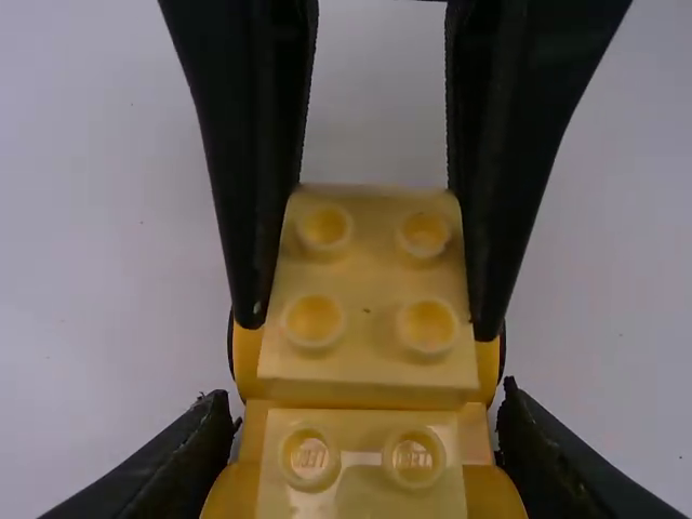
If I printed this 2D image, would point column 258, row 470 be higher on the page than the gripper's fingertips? No.
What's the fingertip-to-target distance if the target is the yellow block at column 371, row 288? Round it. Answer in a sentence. The straight-line distance between the gripper tips and the yellow block at column 371, row 288 is 0.04 m.
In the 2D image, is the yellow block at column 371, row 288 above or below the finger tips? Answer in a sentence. The yellow block at column 371, row 288 appears above the finger tips in the 2D image.
